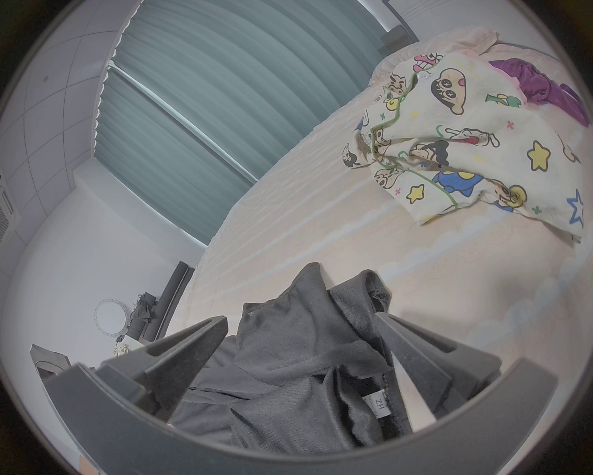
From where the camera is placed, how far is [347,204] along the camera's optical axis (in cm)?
23.2

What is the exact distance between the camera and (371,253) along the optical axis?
15.6 cm

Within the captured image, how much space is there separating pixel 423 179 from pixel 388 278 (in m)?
0.105

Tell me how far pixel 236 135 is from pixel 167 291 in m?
2.036

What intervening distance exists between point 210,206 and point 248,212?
1.471 meters

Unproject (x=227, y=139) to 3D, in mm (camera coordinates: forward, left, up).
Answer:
(1330, 651, 949)

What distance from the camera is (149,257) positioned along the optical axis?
177.4 cm

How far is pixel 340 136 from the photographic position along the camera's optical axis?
456mm

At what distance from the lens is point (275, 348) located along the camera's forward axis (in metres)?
0.149

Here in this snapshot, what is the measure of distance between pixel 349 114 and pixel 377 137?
555 mm

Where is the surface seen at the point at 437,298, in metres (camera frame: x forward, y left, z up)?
(0.089, -0.104, -0.044)

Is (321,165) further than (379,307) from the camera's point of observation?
Yes

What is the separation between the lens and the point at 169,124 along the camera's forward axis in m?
1.149

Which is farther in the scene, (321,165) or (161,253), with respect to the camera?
(161,253)

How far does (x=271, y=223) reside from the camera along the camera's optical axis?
424 millimetres

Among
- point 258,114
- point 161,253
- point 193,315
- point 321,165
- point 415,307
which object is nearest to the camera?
point 415,307

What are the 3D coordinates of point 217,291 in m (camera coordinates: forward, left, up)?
(0.434, 0.230, -0.158)

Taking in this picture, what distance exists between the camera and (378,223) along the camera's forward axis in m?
0.169

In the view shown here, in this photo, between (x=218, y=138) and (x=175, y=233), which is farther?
(x=175, y=233)

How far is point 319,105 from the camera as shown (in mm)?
1087

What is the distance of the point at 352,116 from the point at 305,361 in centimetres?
72.7

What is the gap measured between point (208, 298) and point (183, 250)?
220.8cm

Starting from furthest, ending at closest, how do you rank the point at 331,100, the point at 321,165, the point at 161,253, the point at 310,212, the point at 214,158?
the point at 161,253, the point at 214,158, the point at 331,100, the point at 321,165, the point at 310,212
